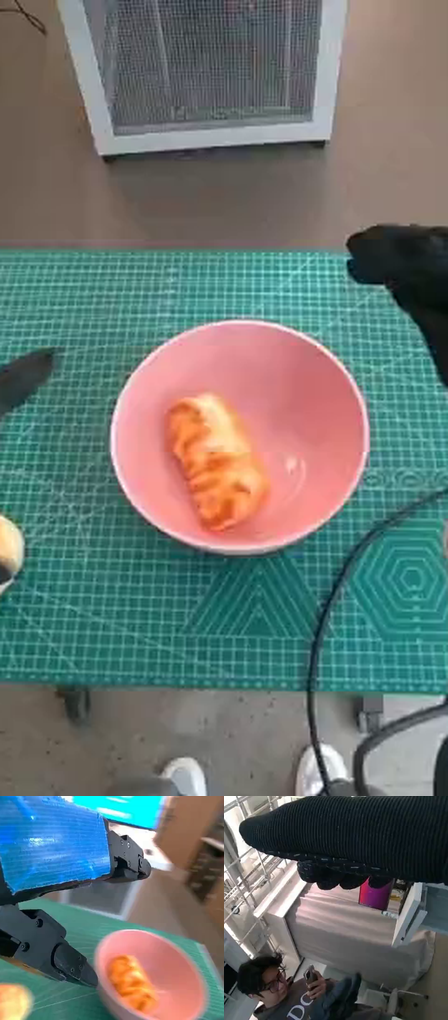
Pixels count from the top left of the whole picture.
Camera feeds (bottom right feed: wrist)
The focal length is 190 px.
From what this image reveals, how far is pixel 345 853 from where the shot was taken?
0.071 metres

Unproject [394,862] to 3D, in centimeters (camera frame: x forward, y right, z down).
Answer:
(6.7, 2.1, -1.6)

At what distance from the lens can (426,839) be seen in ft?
0.197

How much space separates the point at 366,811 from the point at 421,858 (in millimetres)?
25

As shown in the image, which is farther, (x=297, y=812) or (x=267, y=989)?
(x=267, y=989)

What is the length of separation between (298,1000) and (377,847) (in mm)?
846

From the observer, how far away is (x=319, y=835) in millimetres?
70

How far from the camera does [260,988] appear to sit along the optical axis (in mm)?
714

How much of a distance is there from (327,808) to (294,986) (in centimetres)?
90.1

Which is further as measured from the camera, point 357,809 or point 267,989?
point 267,989

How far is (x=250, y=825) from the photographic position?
0.081 meters

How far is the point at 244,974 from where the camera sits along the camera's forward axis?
722mm

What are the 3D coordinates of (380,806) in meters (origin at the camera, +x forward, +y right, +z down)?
(0.064, 0.015, -0.034)

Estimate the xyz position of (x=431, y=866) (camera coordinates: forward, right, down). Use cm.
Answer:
(6.4, 3.2, -1.4)

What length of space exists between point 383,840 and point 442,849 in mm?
18

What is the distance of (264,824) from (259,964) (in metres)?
0.777

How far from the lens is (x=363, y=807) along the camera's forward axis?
0.212 feet

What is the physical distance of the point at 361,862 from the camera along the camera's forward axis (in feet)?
0.235

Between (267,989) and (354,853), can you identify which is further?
(267,989)

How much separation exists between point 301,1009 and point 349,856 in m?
0.822

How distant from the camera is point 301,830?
0.236ft
